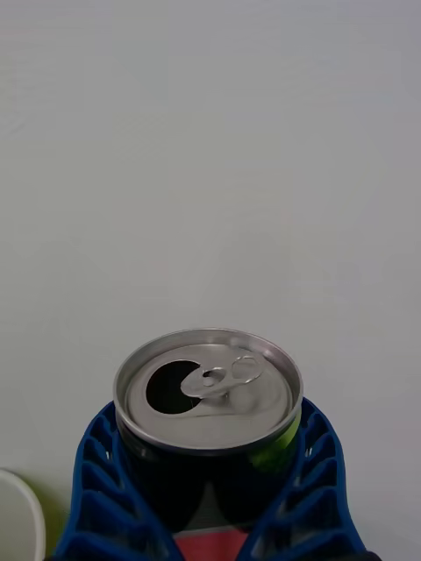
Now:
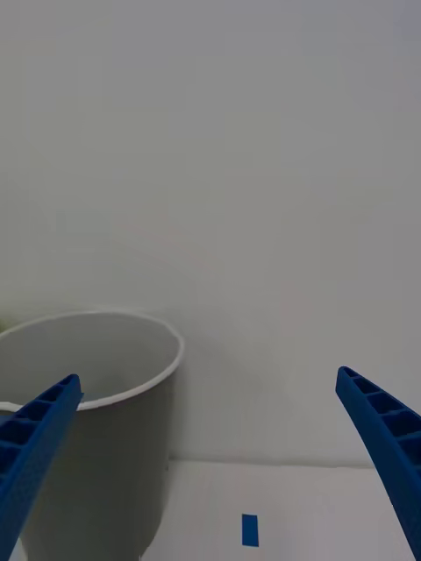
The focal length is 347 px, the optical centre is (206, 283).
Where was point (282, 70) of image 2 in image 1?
out of view
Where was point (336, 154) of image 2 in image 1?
out of view
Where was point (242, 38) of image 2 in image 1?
out of view
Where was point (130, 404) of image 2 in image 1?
out of view
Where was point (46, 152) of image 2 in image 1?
[92, 249]
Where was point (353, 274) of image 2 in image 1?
out of view
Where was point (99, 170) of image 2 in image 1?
[200, 277]
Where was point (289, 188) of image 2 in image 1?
out of view
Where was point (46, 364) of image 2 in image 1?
out of view
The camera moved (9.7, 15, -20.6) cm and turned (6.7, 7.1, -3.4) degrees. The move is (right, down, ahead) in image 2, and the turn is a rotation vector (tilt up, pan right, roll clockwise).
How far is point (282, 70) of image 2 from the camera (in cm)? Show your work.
Match in image 1: out of view, so can't triangulate
Depth ≈ 36.3 cm
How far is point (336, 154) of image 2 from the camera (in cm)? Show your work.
Match in image 1: out of view, so can't triangulate
Depth ≈ 38.6 cm
